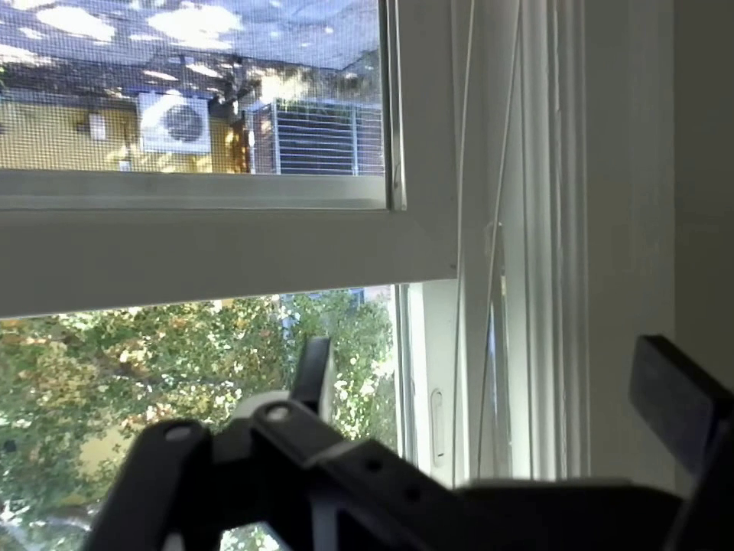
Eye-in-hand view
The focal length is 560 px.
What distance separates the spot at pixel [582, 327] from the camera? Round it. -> 0.31 m
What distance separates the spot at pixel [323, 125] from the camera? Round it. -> 0.31 m
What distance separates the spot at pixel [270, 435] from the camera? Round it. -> 0.11 m
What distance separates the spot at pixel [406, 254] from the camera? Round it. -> 0.31 m
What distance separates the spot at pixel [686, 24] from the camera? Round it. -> 0.36 m
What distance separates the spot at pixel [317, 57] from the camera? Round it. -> 0.31 m
